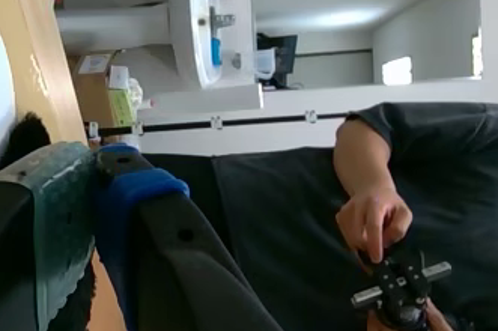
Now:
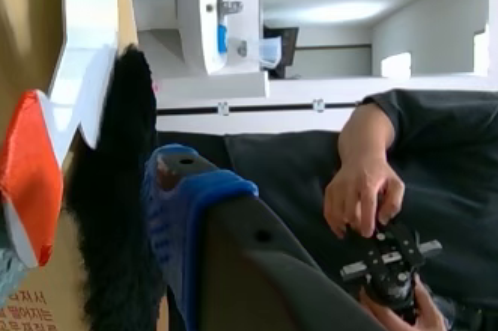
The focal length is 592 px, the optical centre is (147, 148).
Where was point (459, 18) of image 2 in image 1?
[456, 21]
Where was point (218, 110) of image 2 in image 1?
[212, 124]
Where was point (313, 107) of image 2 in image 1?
[306, 118]
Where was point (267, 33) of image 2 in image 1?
[261, 44]
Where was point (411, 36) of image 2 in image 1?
[411, 40]
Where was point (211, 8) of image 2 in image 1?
[203, 22]
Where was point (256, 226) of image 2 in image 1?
on the gripper
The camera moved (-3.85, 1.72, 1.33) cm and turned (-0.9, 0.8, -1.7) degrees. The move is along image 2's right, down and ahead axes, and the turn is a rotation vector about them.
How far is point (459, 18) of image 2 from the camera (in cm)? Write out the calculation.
In image 1: (456, 21)
Lens distortion: small
Without the rotation = (456, 21) rotated by (0.9, -0.8, 1.7) degrees = (450, 21)
Parallax in x = 450 - 459 = -9 px, too small to triangulate
Depth ~ 224.0 cm
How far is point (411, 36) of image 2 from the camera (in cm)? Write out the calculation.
In image 1: (411, 40)
Lens distortion: small
Without the rotation = (411, 40) rotated by (0.9, -0.8, 1.7) degrees = (405, 39)
Parallax in x = 405 - 411 = -6 px, too small to triangulate
Depth ~ 251.1 cm
